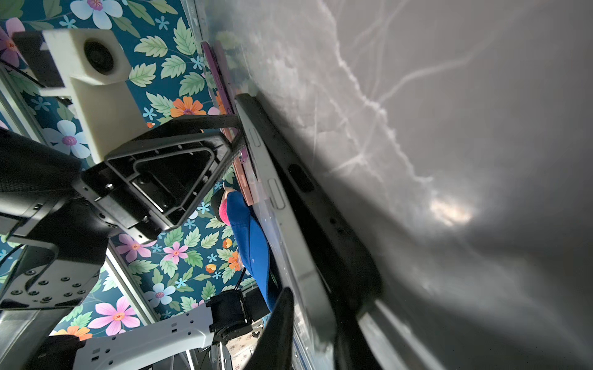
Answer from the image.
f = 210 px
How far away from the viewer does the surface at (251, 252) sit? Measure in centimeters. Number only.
39.7
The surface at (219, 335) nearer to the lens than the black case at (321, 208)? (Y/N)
N
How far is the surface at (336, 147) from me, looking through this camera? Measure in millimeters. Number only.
70
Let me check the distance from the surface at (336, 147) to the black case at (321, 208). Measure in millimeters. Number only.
26
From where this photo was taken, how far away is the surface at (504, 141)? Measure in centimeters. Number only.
2.9
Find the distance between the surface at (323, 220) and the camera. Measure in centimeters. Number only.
8.1
